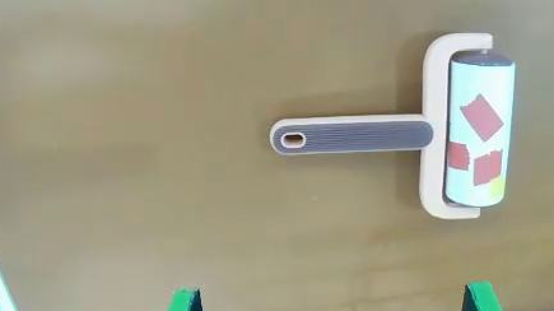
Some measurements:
**If a scanner read this picture from top to bottom, which of the lint roller or the roll would get scanned last?
A: the roll B: the lint roller**
B

**If you stood in front of the camera facing into its lens, which hand would be on the side of the roll: right or left?
A: left B: right**
A

